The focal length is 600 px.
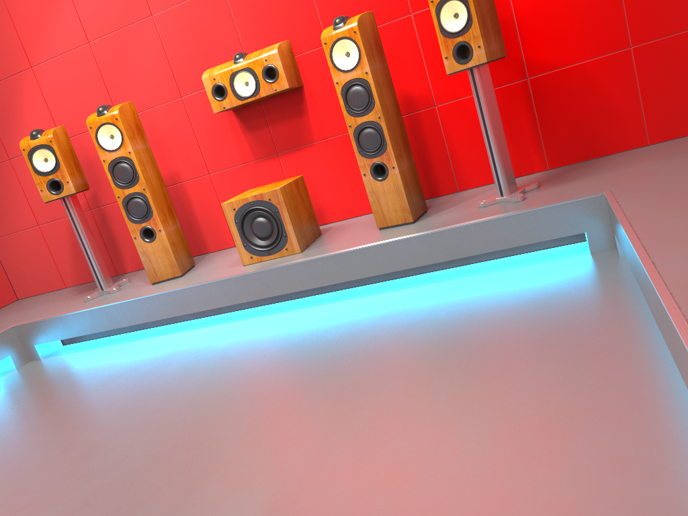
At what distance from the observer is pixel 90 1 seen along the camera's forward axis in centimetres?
368

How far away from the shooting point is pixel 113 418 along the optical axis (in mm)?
2415

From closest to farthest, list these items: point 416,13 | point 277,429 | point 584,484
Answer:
1. point 584,484
2. point 277,429
3. point 416,13

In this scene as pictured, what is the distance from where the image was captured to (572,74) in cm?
306

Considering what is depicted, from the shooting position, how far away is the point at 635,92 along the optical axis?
9.86 ft

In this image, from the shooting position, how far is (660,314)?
1.48 m

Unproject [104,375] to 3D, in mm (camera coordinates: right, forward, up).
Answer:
(-1200, 2984, -591)

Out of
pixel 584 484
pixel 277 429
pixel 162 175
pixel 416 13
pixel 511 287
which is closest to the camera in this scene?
pixel 584 484

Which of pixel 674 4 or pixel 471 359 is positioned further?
pixel 674 4

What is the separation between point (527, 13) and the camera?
3.03m

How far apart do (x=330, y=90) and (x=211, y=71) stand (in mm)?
679

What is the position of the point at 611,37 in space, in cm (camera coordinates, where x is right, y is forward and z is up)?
(133, 296, 110)

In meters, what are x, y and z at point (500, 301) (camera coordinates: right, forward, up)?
(0.62, 2.35, -0.17)

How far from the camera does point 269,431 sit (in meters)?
1.91

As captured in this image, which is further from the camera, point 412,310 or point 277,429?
point 412,310

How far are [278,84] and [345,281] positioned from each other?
46.5 inches

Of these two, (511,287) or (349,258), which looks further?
(349,258)

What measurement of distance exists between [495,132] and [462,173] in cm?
60

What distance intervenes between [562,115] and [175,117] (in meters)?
2.31

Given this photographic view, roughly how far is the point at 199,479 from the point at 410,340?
2.97 ft

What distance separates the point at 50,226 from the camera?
4.33 meters

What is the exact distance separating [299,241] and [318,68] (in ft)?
3.41

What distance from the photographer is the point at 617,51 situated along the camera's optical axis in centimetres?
297
